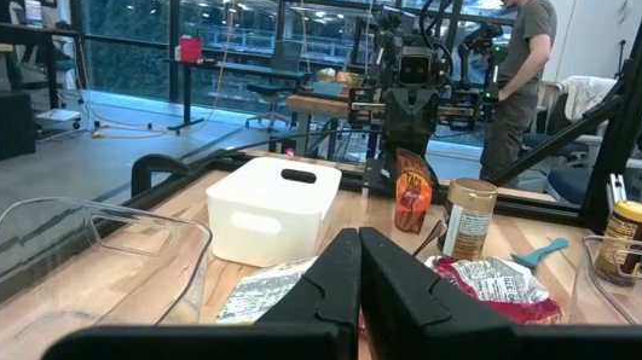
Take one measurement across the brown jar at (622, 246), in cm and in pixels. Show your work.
True span ≈ 11.2 cm
Edge pixels: (608, 281), (641, 203)
Apparent span = √((641 - 608)² + (281 - 203)²) = 85 px
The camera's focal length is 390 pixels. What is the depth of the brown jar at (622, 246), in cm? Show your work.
Distance = focal length × true span / apparent span = 390 × 11.2 / 85 = 51.4 cm
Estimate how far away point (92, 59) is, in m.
4.649
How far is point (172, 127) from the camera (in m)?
4.249
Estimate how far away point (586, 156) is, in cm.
276.9
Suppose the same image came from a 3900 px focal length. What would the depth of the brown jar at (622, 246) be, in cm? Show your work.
Distance = focal length × true span / apparent span = 3900 × 11.2 / 85 = 513.9 cm
